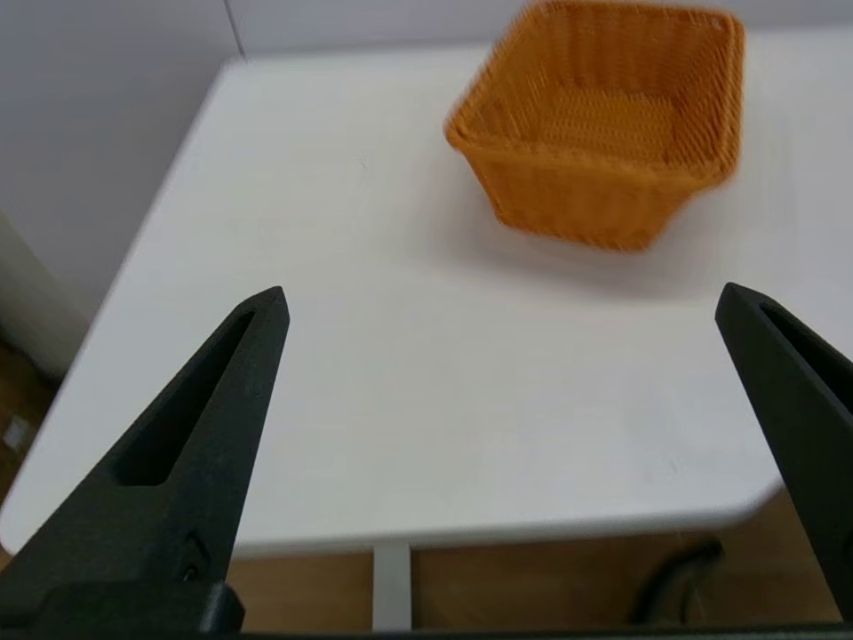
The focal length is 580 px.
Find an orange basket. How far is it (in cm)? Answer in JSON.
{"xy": [592, 130], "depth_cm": 54.3}
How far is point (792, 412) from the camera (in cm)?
9.7
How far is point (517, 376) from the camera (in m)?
0.36
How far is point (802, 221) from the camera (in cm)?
45.2
